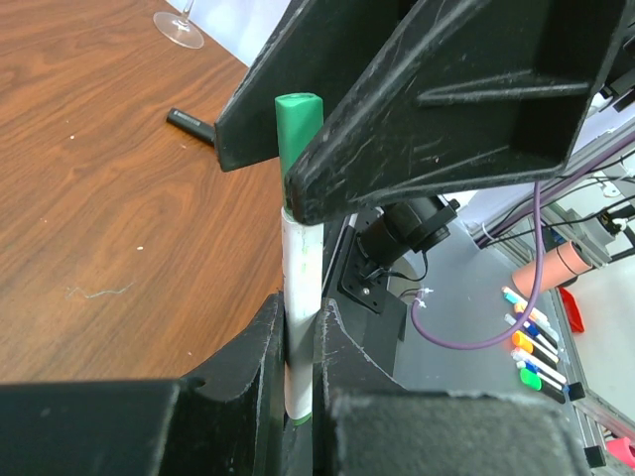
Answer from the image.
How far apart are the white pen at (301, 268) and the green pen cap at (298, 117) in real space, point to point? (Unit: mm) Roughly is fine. 41 millimetres.
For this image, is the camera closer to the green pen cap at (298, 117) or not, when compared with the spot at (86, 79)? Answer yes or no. Yes.
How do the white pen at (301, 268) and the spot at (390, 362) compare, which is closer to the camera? The white pen at (301, 268).
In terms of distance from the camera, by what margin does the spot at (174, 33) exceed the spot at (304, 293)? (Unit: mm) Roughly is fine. 479 millimetres.
